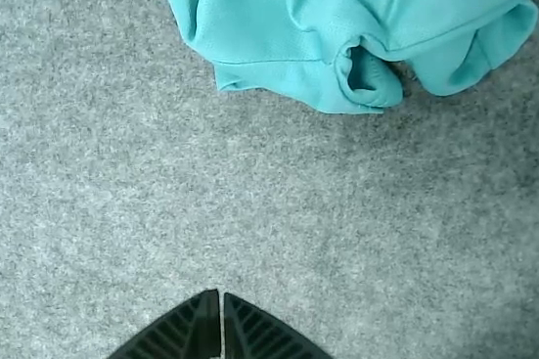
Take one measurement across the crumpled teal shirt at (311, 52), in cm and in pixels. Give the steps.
Physical size ≈ 14.1 cm
Edge pixels: (197, 52), (516, 52)
Apparent size = 516 - 197 = 319 px
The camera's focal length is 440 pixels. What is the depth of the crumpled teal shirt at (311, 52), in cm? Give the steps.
Distance from the camera = focal length * physical size / apparent size = 440 * 14.1 / 319 = 19.4 cm
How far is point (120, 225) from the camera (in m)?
0.26
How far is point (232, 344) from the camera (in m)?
0.12
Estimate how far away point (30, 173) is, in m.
0.27
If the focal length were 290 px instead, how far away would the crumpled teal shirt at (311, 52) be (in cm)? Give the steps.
Distance from the camera = focal length * physical size / apparent size = 290 * 14.1 / 319 = 12.8 cm
